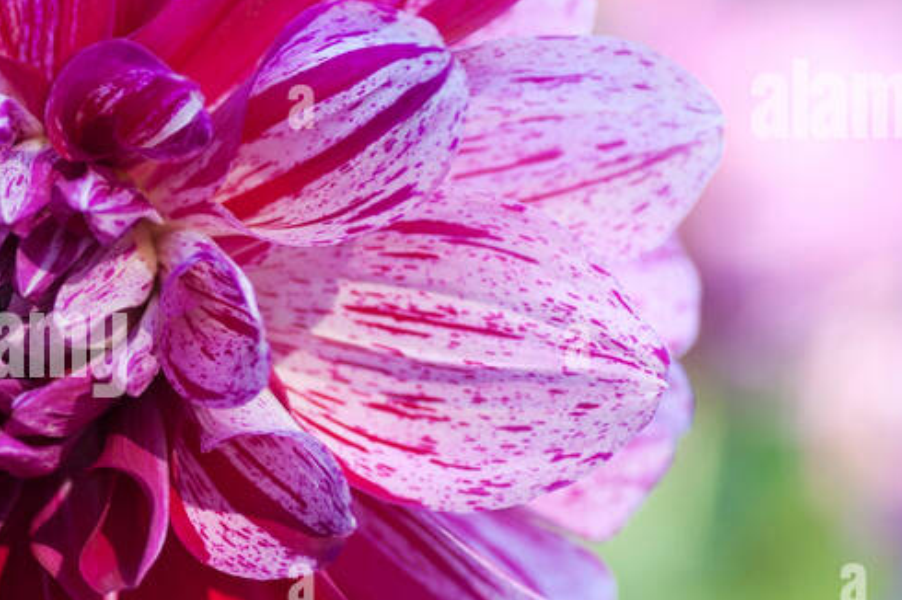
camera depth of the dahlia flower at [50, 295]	31.4 centimeters
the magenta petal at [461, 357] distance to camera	30.6 centimeters
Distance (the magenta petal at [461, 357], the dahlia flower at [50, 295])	4.0 centimeters
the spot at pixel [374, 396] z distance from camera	31.2 centimeters
